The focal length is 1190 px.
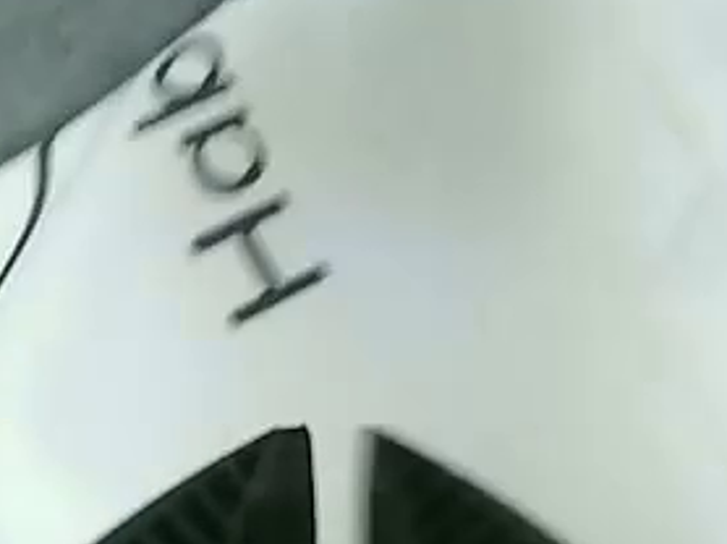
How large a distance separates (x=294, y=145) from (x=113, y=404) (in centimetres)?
5.1

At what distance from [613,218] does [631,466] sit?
0.039 meters

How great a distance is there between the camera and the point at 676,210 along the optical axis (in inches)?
7.09

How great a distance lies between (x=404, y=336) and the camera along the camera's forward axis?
186mm

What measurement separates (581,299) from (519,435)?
0.024m

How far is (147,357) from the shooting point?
0.189 meters

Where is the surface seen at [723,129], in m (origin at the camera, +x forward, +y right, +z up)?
(0.178, 0.054, 0.021)

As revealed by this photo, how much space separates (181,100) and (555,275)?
6.3 cm

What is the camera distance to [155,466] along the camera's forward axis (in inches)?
7.54

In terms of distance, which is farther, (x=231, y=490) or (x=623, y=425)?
(x=623, y=425)

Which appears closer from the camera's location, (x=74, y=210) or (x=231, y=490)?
(x=231, y=490)

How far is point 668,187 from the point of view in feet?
0.589

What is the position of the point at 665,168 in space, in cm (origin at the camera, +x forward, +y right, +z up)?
(17.9, 4.6, 1.6)

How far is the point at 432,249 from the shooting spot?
18.3cm

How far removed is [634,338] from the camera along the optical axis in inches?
7.22

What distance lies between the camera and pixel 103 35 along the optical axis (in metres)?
0.178

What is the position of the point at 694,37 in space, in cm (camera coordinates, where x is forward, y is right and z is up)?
(17.6, 4.9, 3.5)

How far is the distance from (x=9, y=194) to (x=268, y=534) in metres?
0.087

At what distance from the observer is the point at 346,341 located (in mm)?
186

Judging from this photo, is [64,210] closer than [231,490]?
No
